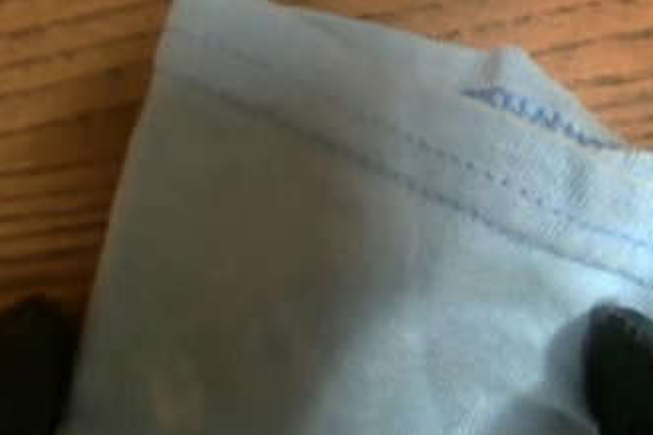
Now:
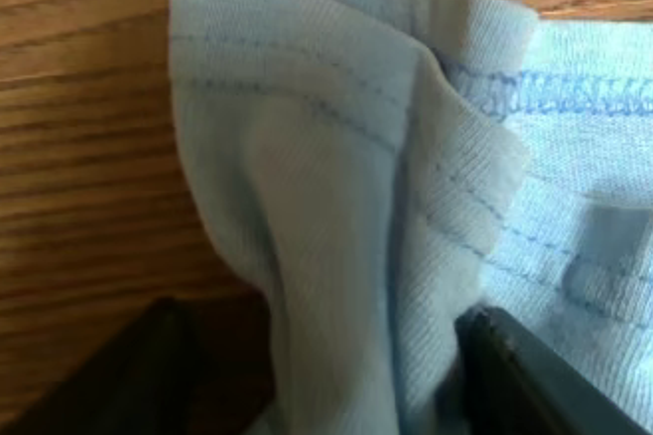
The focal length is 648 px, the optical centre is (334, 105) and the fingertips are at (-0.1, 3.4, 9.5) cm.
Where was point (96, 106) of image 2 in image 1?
[64, 198]
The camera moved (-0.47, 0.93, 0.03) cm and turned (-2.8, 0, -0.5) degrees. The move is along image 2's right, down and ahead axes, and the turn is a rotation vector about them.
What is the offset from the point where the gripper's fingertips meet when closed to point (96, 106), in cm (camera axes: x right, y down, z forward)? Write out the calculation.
Match in image 1: (64, 198)
Lens distortion: small
Without the rotation = (64, 198) rotated by (2.8, 0, 0.5) degrees = (65, 164)
Shift in y = 164 - 106 = 58 px
Pixels from centre = 164 - 105 = 59 px
Depth = (focal length · move down - pixels from centre · move ahead) / shift = (648 · 0.93 - 59 · 0.03) / 58 = (602.64 - 1.77) / 58 = 600.87 / 58 = 10.4 cm
Right of the camera = (x - centre x) · depth / focal length = (96 - 334) · 10.4 / 648 = -3.8 cm
Down from the camera = (y - centre y) · depth / focal length = (106 - 105) · 10.4 / 648 = 0.0 cm
Offset = (right, down, depth) - fingertips = (-3.8, 0.0, 10.4) - (-0.1, 3.4, 9.5) = (-3.7, -3.4, 0.9) cm
Between the fingers? no
